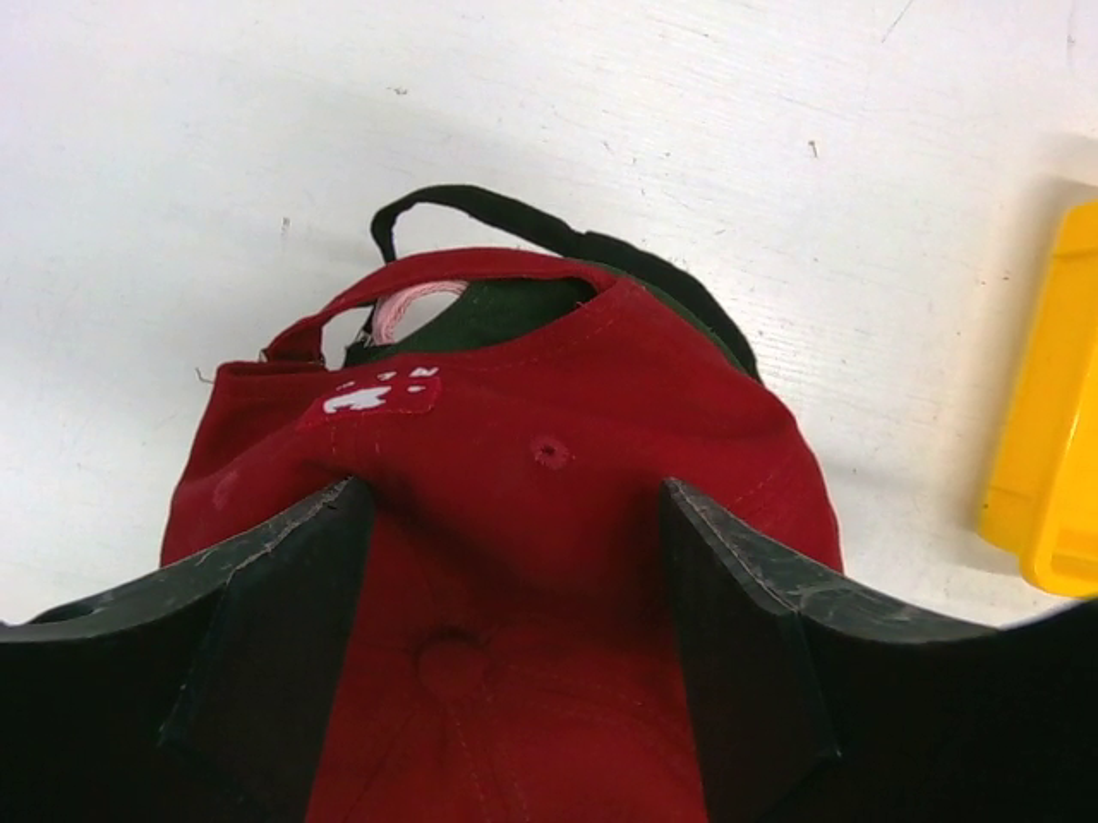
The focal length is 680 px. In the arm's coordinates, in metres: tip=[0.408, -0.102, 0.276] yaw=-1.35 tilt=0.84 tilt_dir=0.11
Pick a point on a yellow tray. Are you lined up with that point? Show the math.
Yellow tray: at (1038, 515)
Spot straight below the gripper: (511, 492)
Offset right in the picture ≈ 0.322 m
Offset up in the picture ≈ -0.053 m
Picture right, in the arm's axes = (cos(yaw), sin(yaw)) = (cos(-1.35), sin(-1.35)) = (0.219, -0.976)
Picture up, in the arm's axes = (-sin(yaw), cos(yaw)) = (0.976, 0.219)
Move = offset right × picture right + offset up × picture up = 0.322 × (0.219, -0.976) + (-0.053) × (0.976, 0.219) = (0.019, -0.326) m
New position = tip + move = (0.408, -0.102) + (0.019, -0.326) = (0.427, -0.428) m
Distance to move = √(0.019² + (-0.326)²) = 0.327 m
Lined up (within 0.02 m)? 0.327 ≥ 0.02, so no
